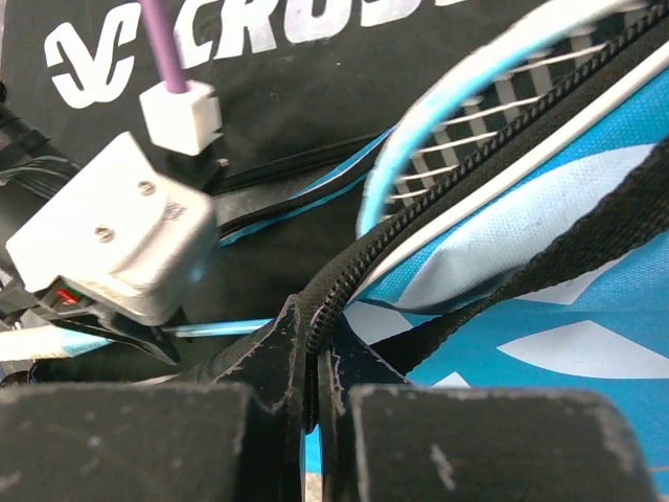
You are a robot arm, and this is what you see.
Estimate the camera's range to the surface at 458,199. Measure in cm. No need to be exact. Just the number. 11
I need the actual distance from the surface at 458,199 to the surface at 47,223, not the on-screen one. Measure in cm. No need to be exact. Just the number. 12
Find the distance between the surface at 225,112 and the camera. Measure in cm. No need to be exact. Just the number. 29
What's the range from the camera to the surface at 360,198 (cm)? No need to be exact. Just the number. 26
